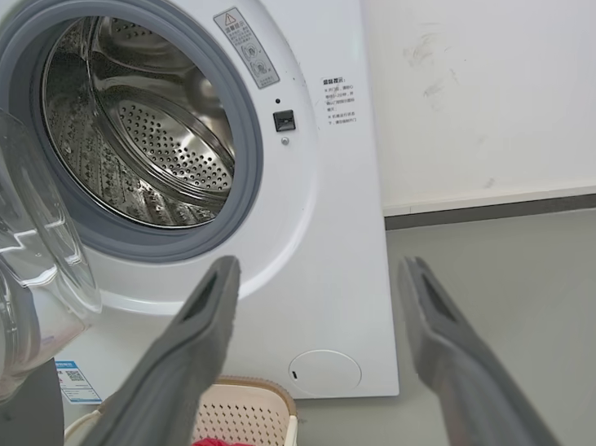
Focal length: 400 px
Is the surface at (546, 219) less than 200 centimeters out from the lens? Yes.
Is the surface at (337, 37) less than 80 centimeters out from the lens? Yes.
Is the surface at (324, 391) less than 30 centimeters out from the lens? No.
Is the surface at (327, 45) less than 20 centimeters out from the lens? No.
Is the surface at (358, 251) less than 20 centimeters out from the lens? No.
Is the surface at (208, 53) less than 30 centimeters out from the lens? No.
